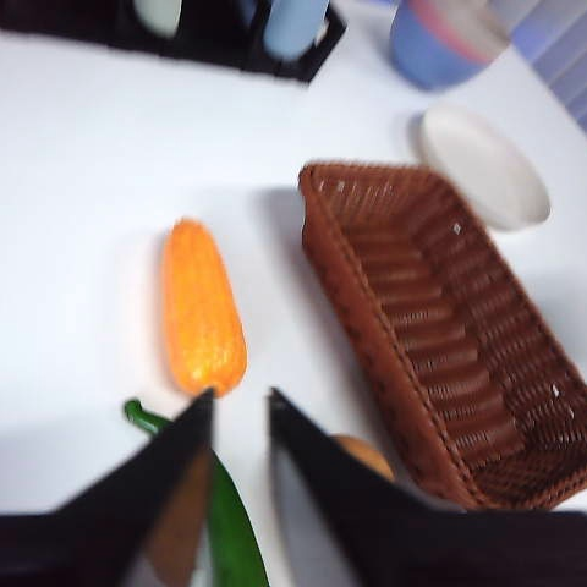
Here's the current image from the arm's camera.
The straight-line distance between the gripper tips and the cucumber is 18.6 cm.
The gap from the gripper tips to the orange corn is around 21.2 cm.
